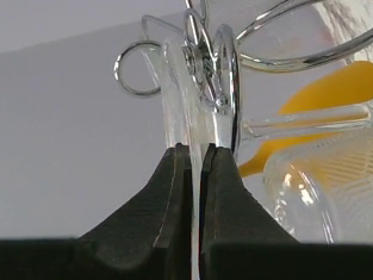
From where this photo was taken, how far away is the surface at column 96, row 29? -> 0.778 m
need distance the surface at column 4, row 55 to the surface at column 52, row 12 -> 0.117 m
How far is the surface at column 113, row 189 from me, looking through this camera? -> 0.673 m
